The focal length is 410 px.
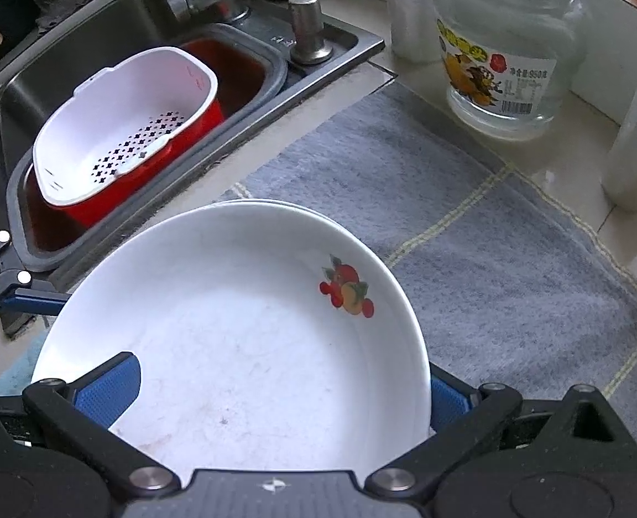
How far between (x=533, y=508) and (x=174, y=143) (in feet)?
1.121

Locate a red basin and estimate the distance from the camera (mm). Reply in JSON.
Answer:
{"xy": [233, 67], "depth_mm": 394}

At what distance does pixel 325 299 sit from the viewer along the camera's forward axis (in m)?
0.159

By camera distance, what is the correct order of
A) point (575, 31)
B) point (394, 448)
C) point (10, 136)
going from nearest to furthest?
point (394, 448), point (575, 31), point (10, 136)

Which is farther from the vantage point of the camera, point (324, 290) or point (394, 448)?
point (324, 290)

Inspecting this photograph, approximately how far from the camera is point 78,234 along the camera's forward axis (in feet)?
1.092

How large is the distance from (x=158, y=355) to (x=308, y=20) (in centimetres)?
31.6

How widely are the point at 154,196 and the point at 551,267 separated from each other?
283 mm

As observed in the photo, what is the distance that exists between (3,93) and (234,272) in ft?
2.439

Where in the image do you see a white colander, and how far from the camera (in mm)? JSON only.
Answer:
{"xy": [123, 122], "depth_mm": 453}

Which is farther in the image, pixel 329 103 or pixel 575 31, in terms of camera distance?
pixel 329 103

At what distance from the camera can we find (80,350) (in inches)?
6.21

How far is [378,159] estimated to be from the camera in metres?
0.280

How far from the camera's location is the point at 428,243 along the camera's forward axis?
24.4 centimetres

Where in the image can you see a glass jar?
[510, 43]

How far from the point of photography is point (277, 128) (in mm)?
318

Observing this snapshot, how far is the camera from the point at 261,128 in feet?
1.048

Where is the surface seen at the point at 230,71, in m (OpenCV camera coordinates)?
(-0.089, -0.197, 0.392)

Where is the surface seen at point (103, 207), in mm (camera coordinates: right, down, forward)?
(-184, -45, 317)

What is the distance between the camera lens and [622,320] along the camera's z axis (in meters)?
0.197
